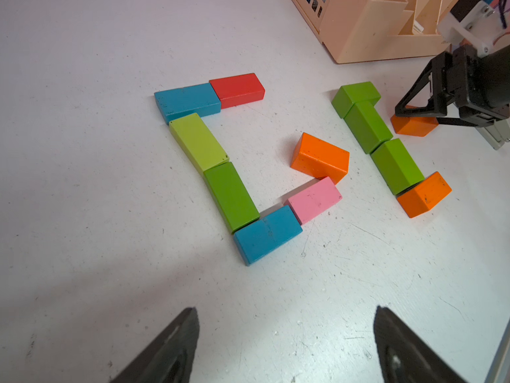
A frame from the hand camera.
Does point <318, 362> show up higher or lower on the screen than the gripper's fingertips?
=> lower
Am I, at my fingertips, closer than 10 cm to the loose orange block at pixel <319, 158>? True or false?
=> false
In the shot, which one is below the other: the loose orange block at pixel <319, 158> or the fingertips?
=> the fingertips
